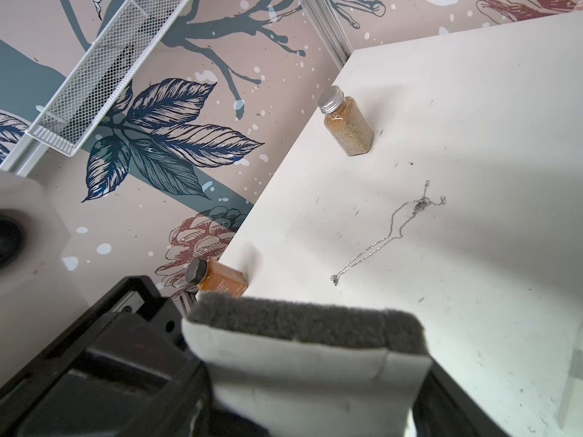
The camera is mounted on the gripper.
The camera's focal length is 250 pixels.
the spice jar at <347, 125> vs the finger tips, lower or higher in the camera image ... Higher.
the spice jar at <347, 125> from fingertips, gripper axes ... Right: 5 centimeters, up: 3 centimeters, forward: 36 centimeters.
